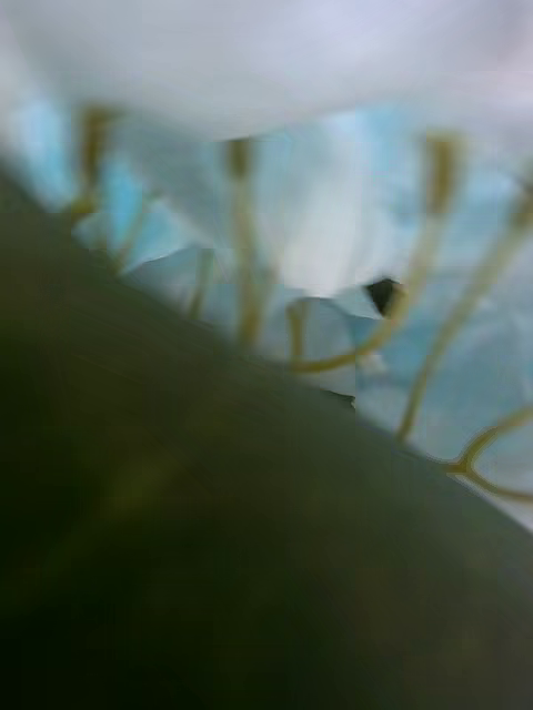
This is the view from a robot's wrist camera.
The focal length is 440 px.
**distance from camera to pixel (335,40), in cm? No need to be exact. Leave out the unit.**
15

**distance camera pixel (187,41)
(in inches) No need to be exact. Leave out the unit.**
6

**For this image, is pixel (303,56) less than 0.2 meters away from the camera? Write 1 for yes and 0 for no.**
1

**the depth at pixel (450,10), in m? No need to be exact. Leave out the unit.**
0.15

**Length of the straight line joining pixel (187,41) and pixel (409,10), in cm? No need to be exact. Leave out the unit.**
8

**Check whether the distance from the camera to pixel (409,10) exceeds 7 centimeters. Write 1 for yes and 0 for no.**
1

